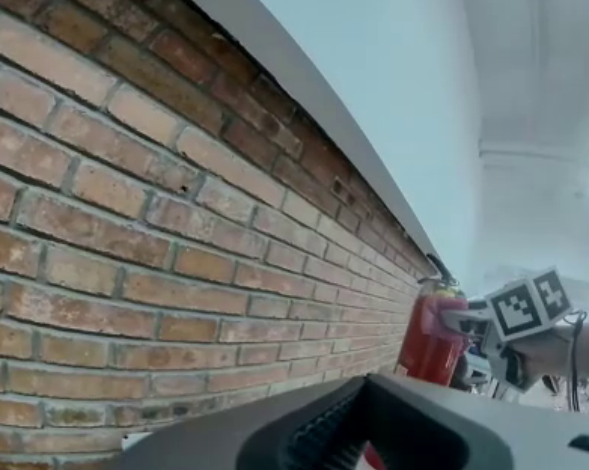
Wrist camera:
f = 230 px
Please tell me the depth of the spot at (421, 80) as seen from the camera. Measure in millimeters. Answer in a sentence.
Relative to the camera, the spot at (421, 80) sits at a depth of 591 millimeters.
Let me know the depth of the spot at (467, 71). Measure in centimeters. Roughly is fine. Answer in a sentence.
In this image, the depth of the spot at (467, 71) is roughly 109 centimeters.
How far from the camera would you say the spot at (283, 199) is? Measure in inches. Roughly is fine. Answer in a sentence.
Seen from the camera, the spot at (283, 199) lies at a depth of 21 inches.
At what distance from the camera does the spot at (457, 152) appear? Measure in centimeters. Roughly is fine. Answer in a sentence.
The depth of the spot at (457, 152) is 105 centimeters.
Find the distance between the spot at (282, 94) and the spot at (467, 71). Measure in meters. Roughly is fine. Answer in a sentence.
The straight-line distance between the spot at (282, 94) and the spot at (467, 71) is 1.54 meters.
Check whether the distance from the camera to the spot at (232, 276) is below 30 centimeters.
no
